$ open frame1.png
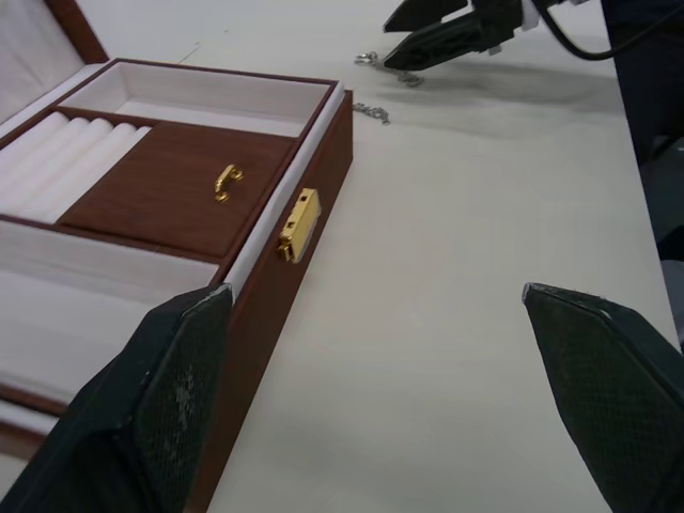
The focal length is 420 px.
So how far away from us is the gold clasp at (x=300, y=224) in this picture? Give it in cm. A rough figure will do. Around 18 cm
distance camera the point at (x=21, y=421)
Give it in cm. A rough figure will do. Around 12 cm
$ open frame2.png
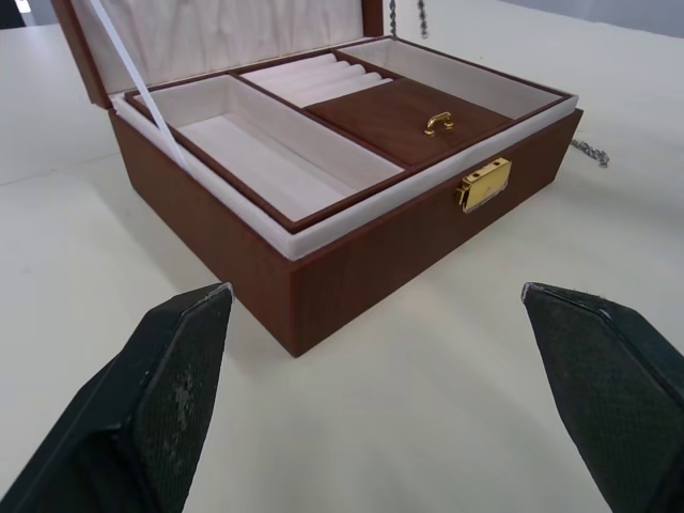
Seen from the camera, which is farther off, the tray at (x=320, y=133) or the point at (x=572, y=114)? The point at (x=572, y=114)
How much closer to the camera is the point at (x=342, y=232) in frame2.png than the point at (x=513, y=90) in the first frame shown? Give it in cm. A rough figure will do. 19 cm
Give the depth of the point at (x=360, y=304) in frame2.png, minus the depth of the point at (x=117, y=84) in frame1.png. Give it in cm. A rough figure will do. -9 cm
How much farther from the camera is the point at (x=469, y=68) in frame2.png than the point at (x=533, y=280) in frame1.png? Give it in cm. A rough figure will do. 7 cm
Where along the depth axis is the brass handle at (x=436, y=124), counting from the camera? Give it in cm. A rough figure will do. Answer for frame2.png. Around 21 cm
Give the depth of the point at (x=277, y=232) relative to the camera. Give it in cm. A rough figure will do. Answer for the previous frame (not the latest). Around 17 cm
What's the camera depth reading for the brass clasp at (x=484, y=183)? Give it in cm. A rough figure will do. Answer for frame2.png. Around 19 cm
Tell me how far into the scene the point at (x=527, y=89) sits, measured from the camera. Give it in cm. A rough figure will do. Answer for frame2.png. Around 26 cm
